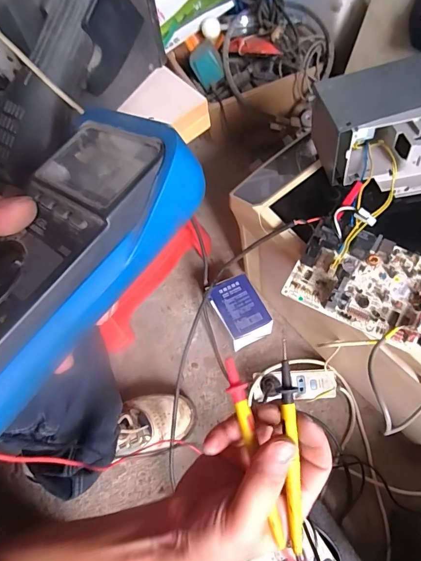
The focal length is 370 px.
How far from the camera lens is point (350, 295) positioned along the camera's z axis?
0.421m

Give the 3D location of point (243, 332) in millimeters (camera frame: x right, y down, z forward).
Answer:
(62, 97, 658)

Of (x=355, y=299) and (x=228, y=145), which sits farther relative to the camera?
(x=228, y=145)

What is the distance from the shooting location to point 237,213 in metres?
0.576

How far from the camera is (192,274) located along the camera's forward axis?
81.5cm

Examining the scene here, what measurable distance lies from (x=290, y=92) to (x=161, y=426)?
2.655 feet

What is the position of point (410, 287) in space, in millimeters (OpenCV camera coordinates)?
(245, 9, 428)

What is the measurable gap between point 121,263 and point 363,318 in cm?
33.6

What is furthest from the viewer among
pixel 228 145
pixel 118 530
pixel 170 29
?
pixel 228 145

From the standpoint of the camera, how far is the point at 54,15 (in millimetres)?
279

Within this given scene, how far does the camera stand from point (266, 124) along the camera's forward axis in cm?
95.1

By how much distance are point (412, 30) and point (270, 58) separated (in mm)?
299

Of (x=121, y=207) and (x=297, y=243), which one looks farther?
(x=297, y=243)

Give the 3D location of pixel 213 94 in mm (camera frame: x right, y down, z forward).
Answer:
(11, -420, 884)

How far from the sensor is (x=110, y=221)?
0.561ft

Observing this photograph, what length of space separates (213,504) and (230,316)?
459 mm

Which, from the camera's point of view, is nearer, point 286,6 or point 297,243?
point 297,243

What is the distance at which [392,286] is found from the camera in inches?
17.02

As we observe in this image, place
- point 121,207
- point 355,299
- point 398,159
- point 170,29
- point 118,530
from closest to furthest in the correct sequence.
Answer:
1. point 121,207
2. point 118,530
3. point 355,299
4. point 398,159
5. point 170,29

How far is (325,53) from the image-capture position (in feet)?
2.899

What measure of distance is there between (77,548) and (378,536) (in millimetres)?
512

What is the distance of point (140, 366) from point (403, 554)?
22.06 inches

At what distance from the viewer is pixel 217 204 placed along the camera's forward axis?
88.5 cm
